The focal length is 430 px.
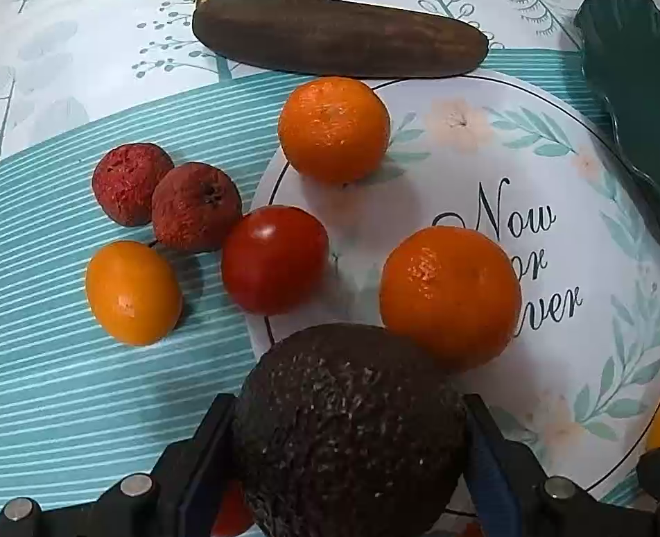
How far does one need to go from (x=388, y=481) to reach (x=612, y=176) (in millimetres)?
180

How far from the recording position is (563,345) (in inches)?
5.67

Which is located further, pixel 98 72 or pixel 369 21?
pixel 98 72

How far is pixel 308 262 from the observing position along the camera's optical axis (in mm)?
129

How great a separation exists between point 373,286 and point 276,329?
37mm

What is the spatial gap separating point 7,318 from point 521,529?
187 mm

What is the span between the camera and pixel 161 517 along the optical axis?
6.5 centimetres

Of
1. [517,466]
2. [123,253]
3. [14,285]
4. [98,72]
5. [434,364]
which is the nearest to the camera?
[517,466]

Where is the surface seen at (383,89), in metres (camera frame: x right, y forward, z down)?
(0.023, 0.178, -0.081)

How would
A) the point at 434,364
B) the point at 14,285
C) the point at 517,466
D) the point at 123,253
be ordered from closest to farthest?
the point at 517,466, the point at 434,364, the point at 123,253, the point at 14,285

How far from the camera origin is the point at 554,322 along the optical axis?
0.482 ft

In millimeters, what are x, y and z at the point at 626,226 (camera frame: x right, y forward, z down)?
(137, 163, -22)

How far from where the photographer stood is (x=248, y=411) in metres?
0.089

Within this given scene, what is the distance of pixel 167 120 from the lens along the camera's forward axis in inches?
6.68

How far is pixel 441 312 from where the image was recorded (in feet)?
0.370

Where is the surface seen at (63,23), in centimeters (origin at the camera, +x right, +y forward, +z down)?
(-16.8, 19.7, -15.7)

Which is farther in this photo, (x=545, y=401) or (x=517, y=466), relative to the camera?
(x=545, y=401)

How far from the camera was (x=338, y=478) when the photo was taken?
0.253 feet

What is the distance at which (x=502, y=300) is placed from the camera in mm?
116

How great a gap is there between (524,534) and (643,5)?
0.331m

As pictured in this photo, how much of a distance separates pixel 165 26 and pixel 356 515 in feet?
0.772

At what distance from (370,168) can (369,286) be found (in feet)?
0.137

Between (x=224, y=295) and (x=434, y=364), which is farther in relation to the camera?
(x=224, y=295)
